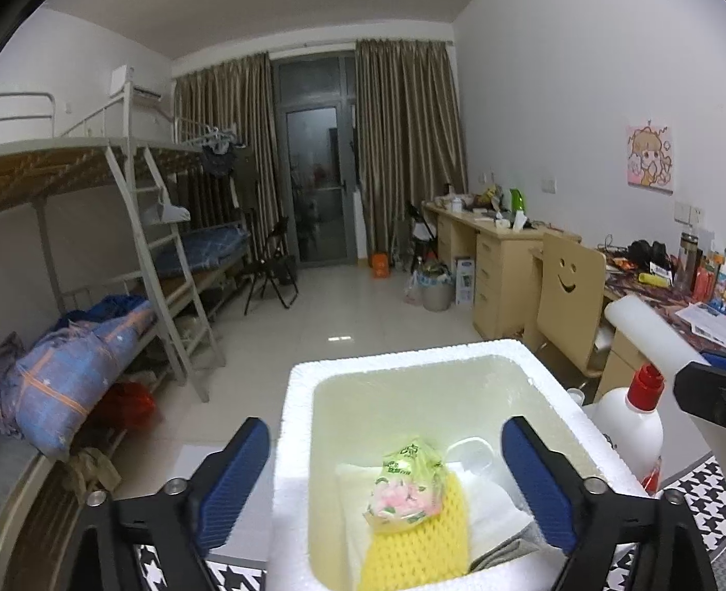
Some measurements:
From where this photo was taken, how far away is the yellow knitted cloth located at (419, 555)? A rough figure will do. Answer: 6 inches
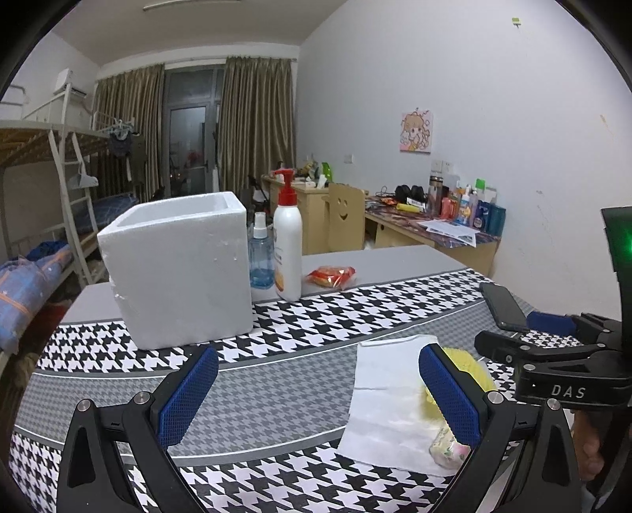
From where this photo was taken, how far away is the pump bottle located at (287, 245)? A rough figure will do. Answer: 13 inches
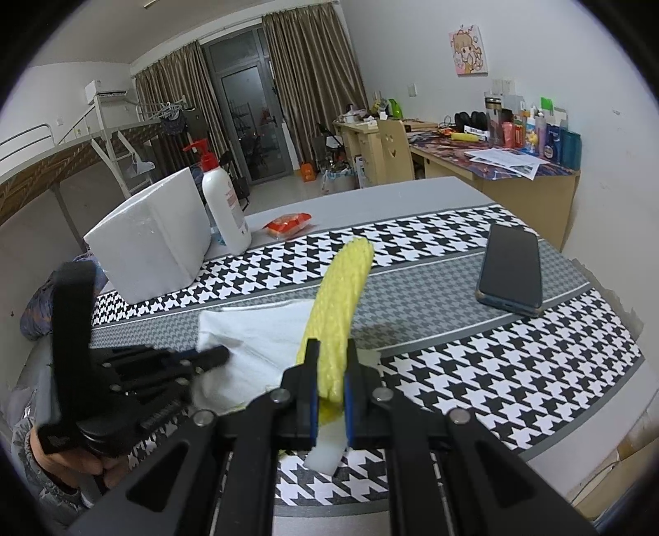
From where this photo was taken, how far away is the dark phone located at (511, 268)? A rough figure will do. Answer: 9 inches
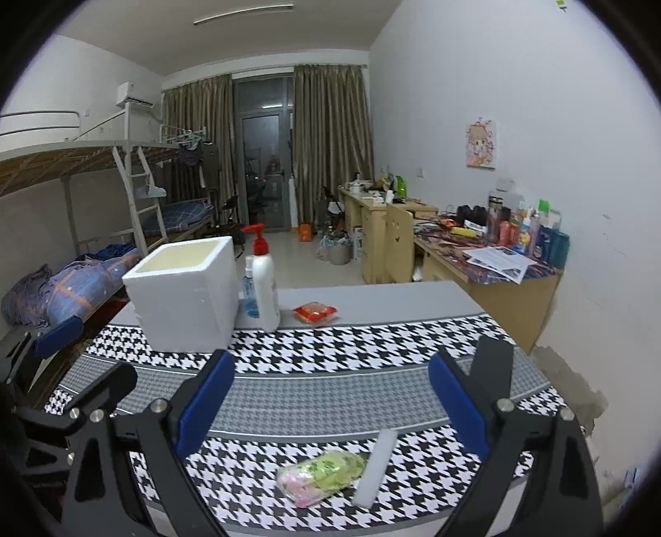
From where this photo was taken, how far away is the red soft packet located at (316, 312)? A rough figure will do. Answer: 19 inches
